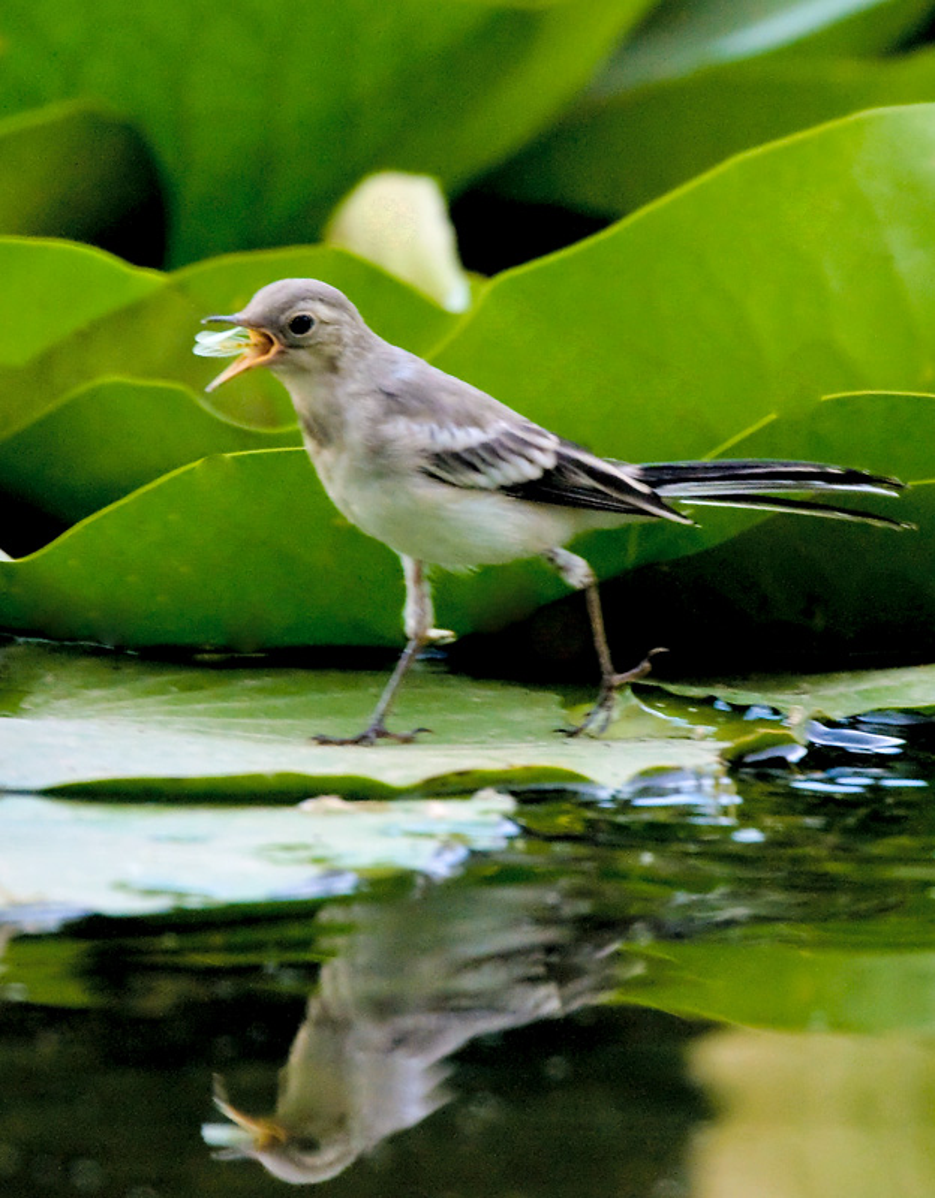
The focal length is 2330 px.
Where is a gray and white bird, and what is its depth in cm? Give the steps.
Location: (471, 464)
Edge pixels: (195, 351), (896, 524)
Size in the image = √((896 - 195)² + (524 - 351)²) = 722 px
Actual size ≈ 16.3 cm
Depth = focal length · actual size / size in the image = 2330 · 16.3 / 722 = 52.6 cm
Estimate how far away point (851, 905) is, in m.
0.400
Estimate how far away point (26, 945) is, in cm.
37.8
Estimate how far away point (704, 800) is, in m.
0.454
